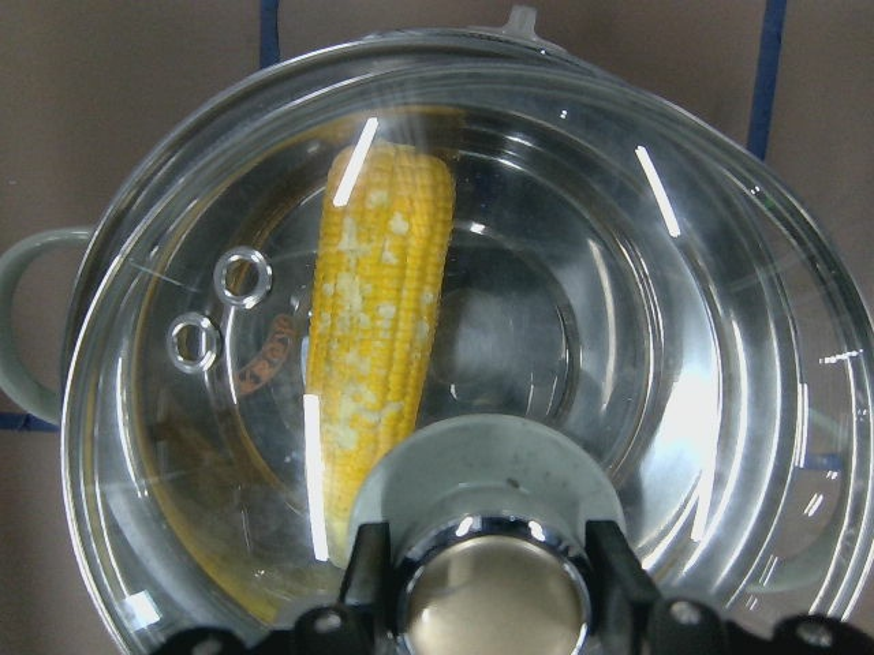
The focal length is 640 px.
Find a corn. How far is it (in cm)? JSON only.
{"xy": [384, 242], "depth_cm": 22.9}
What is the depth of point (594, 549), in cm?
14.4
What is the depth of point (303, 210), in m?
0.233
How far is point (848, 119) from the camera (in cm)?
31.0
